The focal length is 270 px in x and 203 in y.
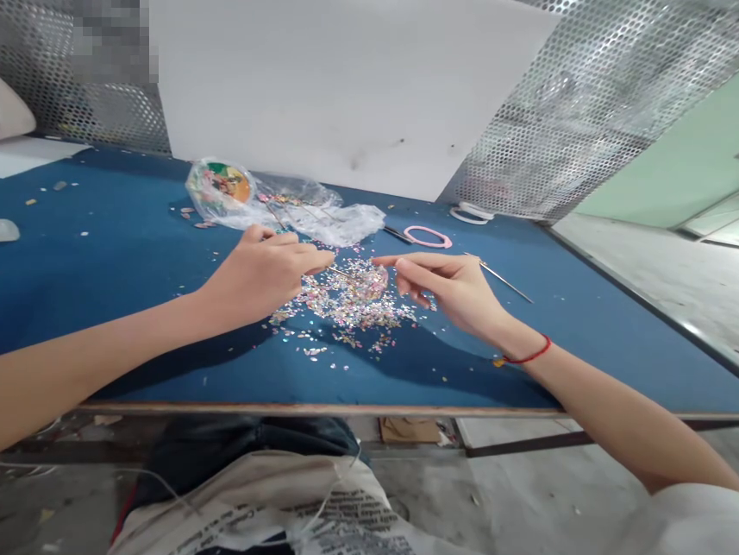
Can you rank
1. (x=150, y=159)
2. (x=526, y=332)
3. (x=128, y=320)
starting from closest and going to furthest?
1. (x=128, y=320)
2. (x=526, y=332)
3. (x=150, y=159)

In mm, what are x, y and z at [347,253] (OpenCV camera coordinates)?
(-35, -49, 412)

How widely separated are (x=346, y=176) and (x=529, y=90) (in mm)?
386

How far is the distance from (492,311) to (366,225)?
263mm

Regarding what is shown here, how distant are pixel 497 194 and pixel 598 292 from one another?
37.8 cm

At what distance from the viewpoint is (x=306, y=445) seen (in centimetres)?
40.3

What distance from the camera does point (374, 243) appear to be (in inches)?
18.09

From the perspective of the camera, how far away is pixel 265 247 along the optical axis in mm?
208

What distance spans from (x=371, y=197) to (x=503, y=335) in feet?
1.70

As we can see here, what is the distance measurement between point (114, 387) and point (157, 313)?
79 mm

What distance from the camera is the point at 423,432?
1063 millimetres

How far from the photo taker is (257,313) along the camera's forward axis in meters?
0.20

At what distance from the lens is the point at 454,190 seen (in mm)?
719

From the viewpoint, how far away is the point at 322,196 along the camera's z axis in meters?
0.53

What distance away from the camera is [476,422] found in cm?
112.8

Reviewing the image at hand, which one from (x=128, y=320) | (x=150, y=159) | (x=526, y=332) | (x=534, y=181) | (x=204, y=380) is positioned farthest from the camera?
(x=534, y=181)

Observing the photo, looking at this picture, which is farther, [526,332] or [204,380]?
[526,332]

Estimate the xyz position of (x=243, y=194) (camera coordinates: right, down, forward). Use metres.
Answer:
(-0.197, -0.173, 0.401)

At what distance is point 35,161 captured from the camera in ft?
1.23

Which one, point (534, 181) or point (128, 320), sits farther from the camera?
point (534, 181)

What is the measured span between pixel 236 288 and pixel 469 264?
205 millimetres

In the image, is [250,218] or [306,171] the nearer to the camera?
[250,218]

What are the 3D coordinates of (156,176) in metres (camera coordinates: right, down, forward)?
(-0.392, -0.248, 0.447)
